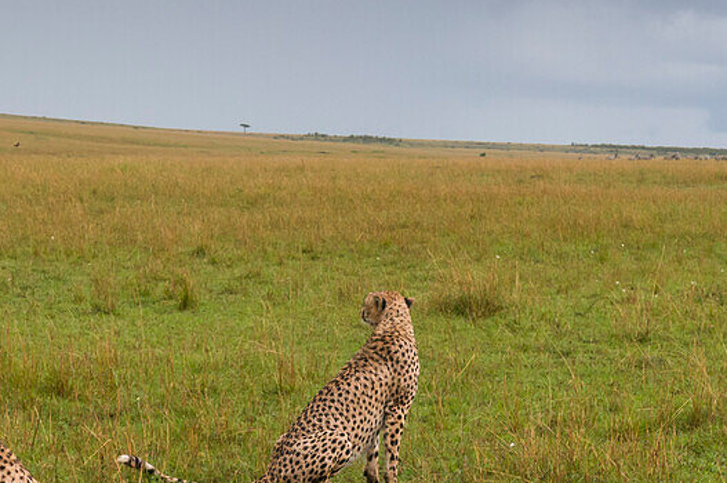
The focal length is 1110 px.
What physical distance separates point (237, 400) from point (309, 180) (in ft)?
57.2

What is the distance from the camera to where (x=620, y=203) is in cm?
2072

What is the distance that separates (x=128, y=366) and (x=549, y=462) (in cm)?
414

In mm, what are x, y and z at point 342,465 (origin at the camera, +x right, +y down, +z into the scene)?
(-123, 1330, 6514)

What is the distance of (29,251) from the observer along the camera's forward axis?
51.0ft

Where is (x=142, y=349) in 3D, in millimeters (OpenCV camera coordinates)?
(-1966, 974, 10016)

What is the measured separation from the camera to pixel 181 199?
2149 cm

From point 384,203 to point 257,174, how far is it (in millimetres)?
8074

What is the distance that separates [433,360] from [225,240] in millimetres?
7304

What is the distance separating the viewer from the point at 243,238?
1662 cm

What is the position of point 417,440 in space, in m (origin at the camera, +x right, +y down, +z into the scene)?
(0.38, 1.40, 7.68)

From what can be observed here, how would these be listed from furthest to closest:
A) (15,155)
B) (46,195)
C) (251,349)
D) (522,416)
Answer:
1. (15,155)
2. (46,195)
3. (251,349)
4. (522,416)

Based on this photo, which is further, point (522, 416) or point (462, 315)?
point (462, 315)

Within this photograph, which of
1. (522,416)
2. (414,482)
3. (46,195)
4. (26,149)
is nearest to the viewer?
(414,482)

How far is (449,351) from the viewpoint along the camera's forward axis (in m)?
10.2

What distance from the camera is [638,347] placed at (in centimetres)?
1037

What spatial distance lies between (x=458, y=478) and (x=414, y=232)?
10620mm

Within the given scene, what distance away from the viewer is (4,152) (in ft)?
160

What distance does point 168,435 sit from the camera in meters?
7.43

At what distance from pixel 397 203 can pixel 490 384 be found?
11538mm

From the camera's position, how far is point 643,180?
3016 cm

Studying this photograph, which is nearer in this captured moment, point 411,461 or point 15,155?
point 411,461
